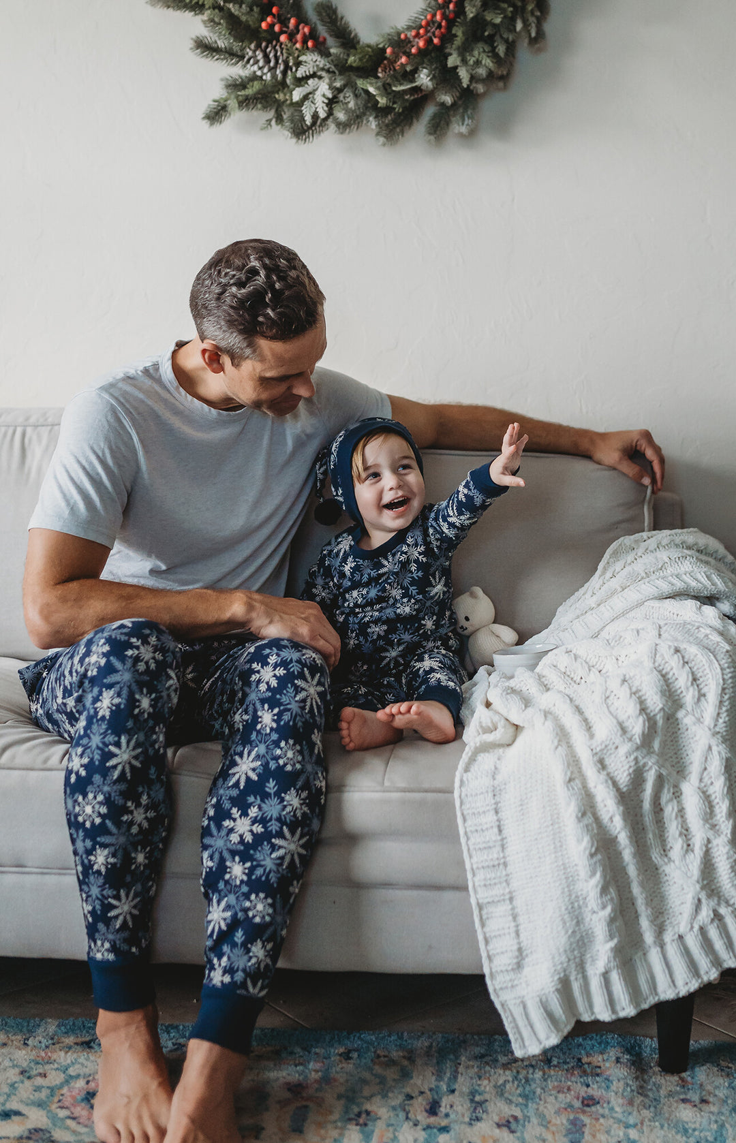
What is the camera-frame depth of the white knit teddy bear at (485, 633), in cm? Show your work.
Edge pixels: (453, 599), (495, 651)
True span across the line of sight ≈ 11.6 cm
Apparent span = √((495 - 453)² + (651 - 599)²) = 67 px
Focal length ≈ 890 px
Distance from the camera = focal length × true span / apparent span = 890 × 11.6 / 67 = 154.1 cm
